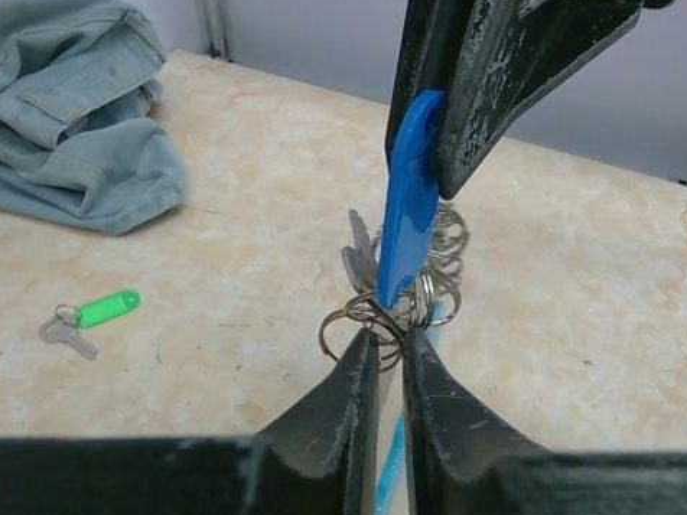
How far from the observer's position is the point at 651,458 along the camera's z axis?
32 millimetres

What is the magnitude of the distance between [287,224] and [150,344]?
163 millimetres

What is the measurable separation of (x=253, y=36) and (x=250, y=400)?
60.9 cm

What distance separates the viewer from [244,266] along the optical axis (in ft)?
1.555

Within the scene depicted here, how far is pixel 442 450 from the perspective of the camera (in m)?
0.070

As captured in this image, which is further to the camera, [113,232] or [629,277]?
[113,232]

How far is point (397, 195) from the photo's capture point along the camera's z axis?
10.5cm

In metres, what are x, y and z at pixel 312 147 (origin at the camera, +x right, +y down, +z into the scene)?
(-0.032, -0.117, 0.612)

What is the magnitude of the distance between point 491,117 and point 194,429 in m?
0.311

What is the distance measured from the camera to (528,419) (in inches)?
14.25

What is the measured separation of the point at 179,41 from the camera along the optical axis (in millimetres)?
806

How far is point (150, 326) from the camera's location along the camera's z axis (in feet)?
1.397

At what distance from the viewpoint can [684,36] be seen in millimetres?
550

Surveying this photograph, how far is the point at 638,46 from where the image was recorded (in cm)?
57.6

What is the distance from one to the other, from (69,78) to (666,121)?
617 mm

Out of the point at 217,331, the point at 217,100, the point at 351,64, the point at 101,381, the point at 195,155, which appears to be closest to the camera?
the point at 101,381

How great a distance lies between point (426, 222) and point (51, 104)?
19.81 inches

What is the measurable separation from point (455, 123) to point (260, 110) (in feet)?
1.974

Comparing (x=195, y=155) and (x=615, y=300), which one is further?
(x=195, y=155)

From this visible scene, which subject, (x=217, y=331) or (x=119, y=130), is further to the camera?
(x=119, y=130)

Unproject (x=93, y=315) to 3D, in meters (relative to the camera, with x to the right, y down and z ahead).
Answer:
(-0.185, 0.043, 0.432)

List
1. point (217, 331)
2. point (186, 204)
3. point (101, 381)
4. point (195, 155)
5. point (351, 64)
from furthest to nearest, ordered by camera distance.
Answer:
point (351, 64), point (195, 155), point (186, 204), point (217, 331), point (101, 381)

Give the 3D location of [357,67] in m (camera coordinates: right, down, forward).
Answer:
(0.019, -0.256, 0.765)
